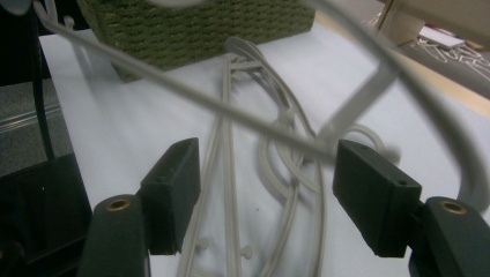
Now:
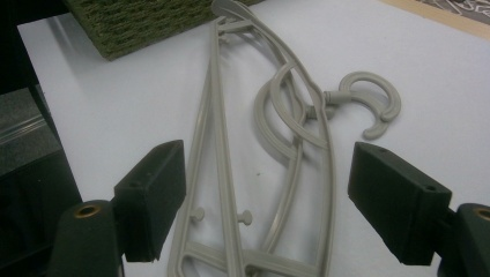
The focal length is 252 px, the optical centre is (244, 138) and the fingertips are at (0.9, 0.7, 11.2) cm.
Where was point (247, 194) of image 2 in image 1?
[247, 228]
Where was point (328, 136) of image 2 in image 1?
[322, 182]
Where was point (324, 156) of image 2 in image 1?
[317, 199]
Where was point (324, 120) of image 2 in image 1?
[319, 166]
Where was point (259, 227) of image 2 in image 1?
[256, 261]
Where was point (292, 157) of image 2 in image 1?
[289, 197]
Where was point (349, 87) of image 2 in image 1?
[344, 135]
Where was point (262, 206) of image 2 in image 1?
[260, 240]
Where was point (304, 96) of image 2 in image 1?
[303, 140]
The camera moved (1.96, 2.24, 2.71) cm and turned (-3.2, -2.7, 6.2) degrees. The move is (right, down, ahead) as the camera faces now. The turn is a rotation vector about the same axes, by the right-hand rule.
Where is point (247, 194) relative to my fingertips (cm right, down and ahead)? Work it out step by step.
In image 1: (247, 228)
Lens distortion: small
Without the rotation = (247, 228) rotated by (3.2, 2.7, -6.2) degrees = (268, 211)
Shift in x = 268 − 247 = 21 px
Pixels from centre = 268 − 244 = 24 px
Depth = (focal length × move right − pixels from centre × move ahead) / shift = (252 × 1.96 − 24 × 2.71) / 21 = (493.92 − 65.04) / 21 = 428.88 / 21 = 20.4 cm
Right of the camera = (x − centre x) × depth / focal length = (247 − 244) × 20.4 / 252 = 0.2 cm
Down from the camera = (y − centre y) × depth / focal length = (194 − 138) × 20.4 / 252 = 4.5 cm
Offset = (right, down, depth) − fingertips = (0.2, 4.5, 20.4) − (0.9, 0.7, 11.2) = (-0.7, 3.8, 9.2) cm
Between the fingers? no
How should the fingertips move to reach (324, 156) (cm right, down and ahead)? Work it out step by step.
In image 1: (317, 199)
Lens distortion: small
Without the rotation = (317, 199) rotated by (3.2, 2.7, -6.2) degrees = (335, 176)
Shift in y = 176 − 156 = 20 px
Pixels from centre = 176 − 138 = 38 px
Depth = (focal length × move down − pixels from centre × move ahead) / shift = (252 × 2.24 − 38 × 2.71) / 20 = (564.48 − 102.98) / 20 = 461.5 / 20 = 23.1 cm
Right of the camera = (x − centre x) × depth / focal length = (324 − 244) × 23.1 / 252 = 7.3 cm
Down from the camera = (y − centre y) × depth / focal length = (156 − 138) × 23.1 / 252 = 1.7 cm
Offset = (right, down, depth) − fingertips = (7.3, 1.7, 23.1) − (0.9, 0.7, 11.2) = (6.4, 1.0, 11.9) cm
Between the fingers? no
